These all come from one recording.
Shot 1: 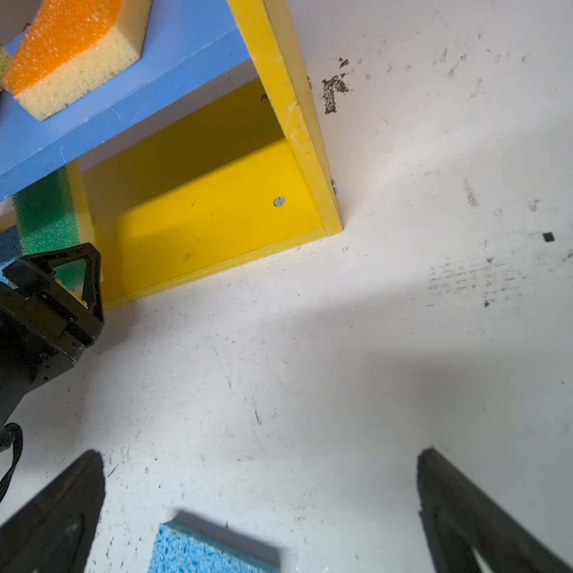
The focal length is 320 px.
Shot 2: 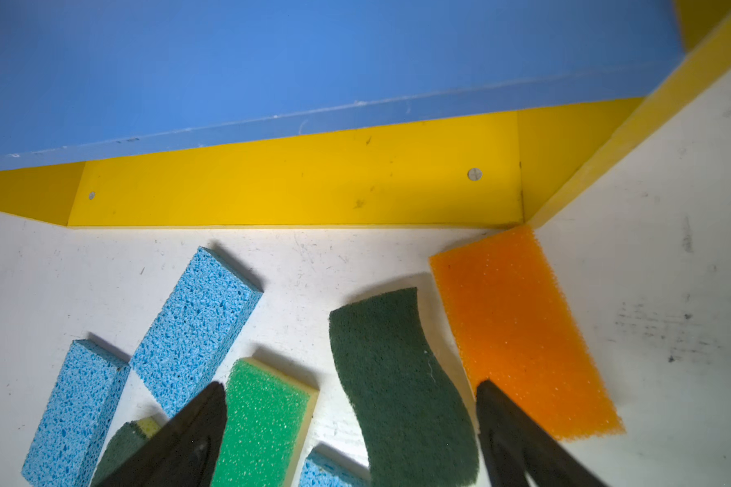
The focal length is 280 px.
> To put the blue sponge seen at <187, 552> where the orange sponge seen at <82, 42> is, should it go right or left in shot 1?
left
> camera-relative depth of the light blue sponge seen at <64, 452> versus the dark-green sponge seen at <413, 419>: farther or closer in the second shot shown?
farther
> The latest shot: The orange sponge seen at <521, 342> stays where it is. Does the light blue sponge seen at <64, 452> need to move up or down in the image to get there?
up
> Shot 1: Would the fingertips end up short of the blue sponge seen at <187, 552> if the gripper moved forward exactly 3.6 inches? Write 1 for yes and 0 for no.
0
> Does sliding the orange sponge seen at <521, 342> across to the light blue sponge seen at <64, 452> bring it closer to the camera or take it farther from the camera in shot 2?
farther
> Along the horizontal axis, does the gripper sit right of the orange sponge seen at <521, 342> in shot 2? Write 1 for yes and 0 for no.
0
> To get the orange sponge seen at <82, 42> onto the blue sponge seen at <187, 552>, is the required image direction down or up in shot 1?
down
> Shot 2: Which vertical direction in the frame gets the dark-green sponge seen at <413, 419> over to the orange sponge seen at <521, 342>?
up
